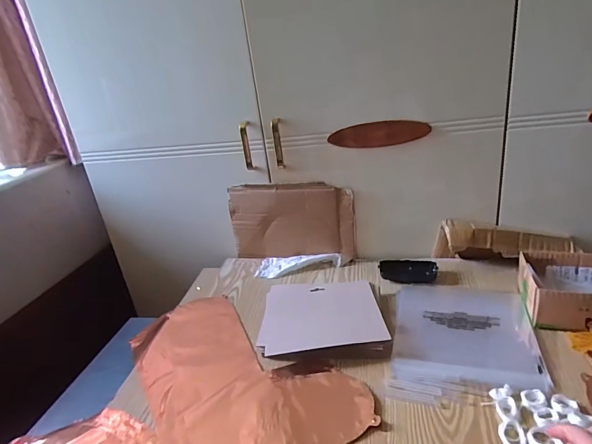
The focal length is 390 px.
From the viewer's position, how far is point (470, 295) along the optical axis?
0.730 metres

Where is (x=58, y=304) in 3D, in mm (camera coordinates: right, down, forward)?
(-636, 222, 1037)

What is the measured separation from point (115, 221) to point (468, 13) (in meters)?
0.973

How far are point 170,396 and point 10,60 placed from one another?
1.052 m

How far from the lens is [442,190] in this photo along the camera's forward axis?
0.811 metres

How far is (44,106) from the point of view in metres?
1.083

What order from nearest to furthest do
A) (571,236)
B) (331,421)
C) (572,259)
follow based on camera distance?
1. (331,421)
2. (572,259)
3. (571,236)

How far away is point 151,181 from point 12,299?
0.483m

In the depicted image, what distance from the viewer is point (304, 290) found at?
73.8 centimetres

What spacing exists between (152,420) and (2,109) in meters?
0.979

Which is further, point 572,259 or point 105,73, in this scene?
point 105,73

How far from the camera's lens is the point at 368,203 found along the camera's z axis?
0.842 meters

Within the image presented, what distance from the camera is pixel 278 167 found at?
825mm

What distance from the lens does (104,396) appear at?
2.223ft

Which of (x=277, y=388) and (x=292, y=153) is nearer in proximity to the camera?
(x=277, y=388)

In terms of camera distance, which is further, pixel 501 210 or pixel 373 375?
pixel 501 210

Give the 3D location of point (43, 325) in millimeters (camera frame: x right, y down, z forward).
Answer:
(-646, 263, 987)

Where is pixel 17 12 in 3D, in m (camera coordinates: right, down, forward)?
(-0.755, -0.567, 1.046)

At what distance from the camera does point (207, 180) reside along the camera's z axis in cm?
127.9

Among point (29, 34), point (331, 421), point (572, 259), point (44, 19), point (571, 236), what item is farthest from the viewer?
point (29, 34)

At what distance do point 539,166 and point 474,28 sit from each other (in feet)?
0.960

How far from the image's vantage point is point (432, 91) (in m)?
0.753

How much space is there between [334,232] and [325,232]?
0.063ft
